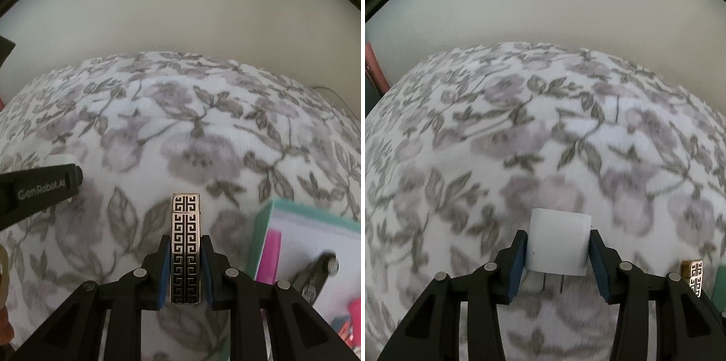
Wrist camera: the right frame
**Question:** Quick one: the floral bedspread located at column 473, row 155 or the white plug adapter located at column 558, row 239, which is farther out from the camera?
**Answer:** The floral bedspread

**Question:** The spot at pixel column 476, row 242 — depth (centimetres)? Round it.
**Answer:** 13 centimetres

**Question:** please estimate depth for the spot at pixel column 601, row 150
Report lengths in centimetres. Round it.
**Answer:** 16 centimetres

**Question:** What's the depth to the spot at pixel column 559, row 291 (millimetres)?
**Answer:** 111 millimetres

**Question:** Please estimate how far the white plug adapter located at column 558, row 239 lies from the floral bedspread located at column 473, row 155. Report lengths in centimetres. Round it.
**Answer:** 11 centimetres

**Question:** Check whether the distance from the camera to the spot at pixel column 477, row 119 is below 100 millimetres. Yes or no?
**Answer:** No

